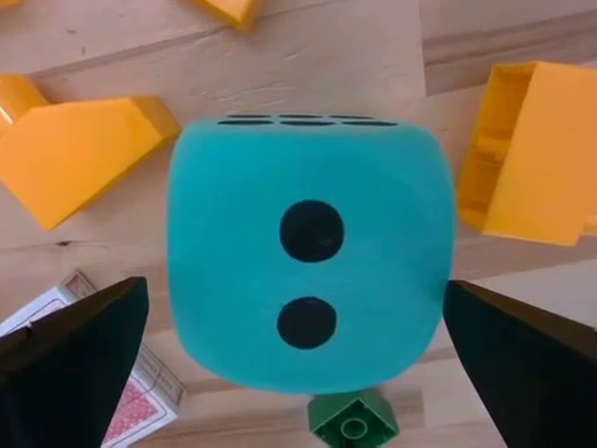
As seen in the photo, from the small green brick at (353, 421) the gripper is off to the left.
toward the small green brick at (353, 421), the camera-relative depth direction for the cyan die: farther
The answer for where the cyan die is vertically in the image relative to the small green brick at (353, 421) is up.
